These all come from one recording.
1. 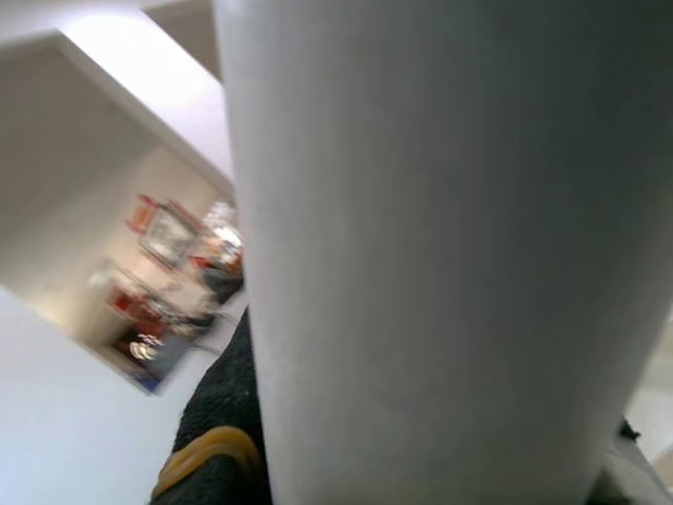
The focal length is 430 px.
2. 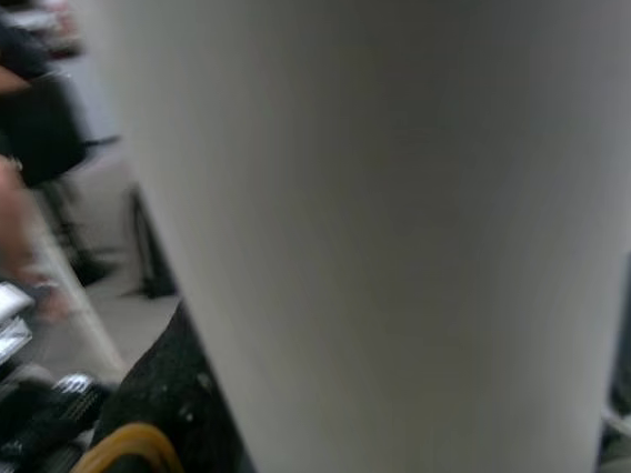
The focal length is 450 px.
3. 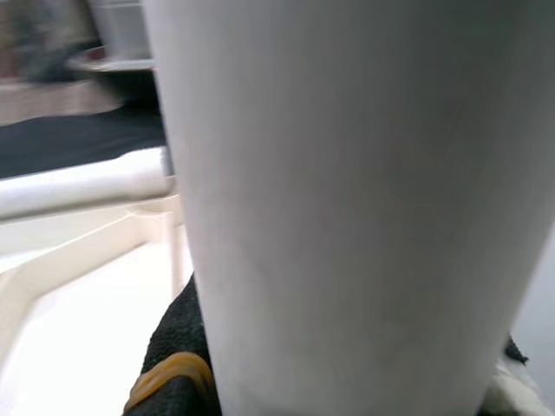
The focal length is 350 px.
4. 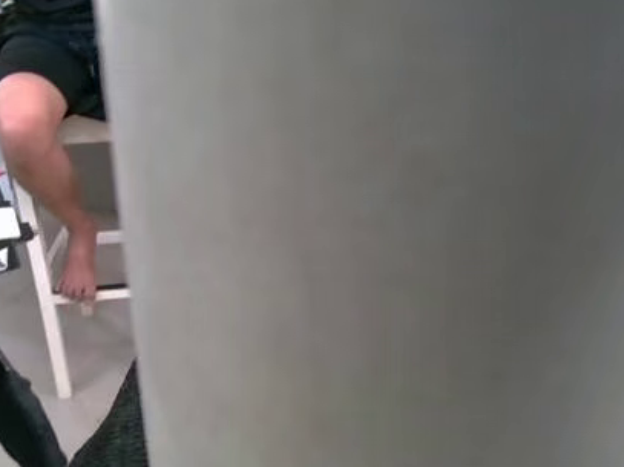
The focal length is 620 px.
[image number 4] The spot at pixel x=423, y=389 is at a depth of 5 centimeters.
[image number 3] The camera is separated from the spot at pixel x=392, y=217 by 5 centimeters.
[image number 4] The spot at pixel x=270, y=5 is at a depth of 4 centimeters.
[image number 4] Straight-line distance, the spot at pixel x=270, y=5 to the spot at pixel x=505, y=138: 2 centimeters.
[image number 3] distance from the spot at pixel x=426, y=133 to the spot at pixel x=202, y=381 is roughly 6 centimeters
